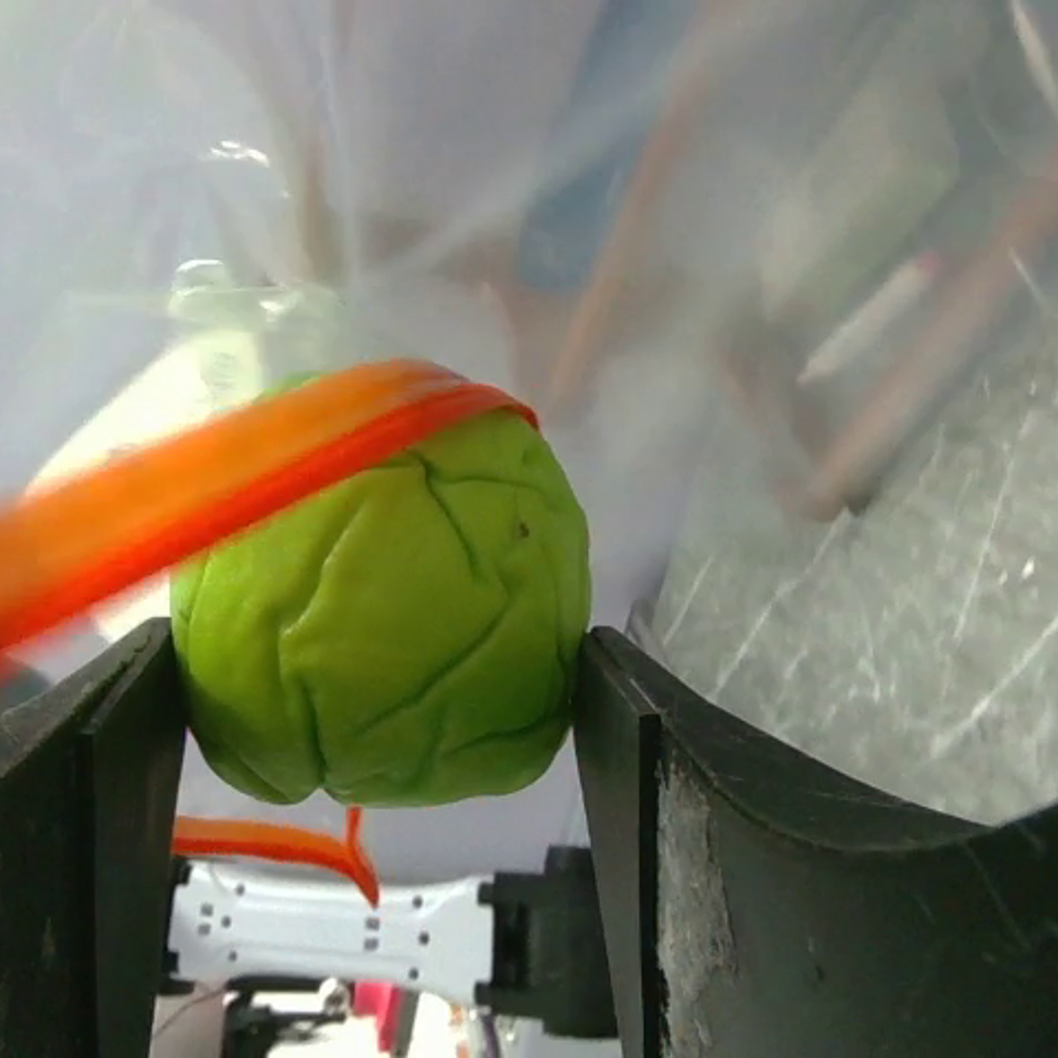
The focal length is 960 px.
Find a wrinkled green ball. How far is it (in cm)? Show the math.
Position in the image: (384, 616)
Edge pixels: (204, 749), (586, 557)
Apparent size = √((586 − 204)² + (749 − 557)²) = 428 px
Real size ≈ 5.9 cm
Distance from the camera = focal length × real size / apparent size = 960 × 5.9 / 428 = 13.2 cm
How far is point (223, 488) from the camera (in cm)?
12.2
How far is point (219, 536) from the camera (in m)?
0.12
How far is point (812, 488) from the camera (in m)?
0.52
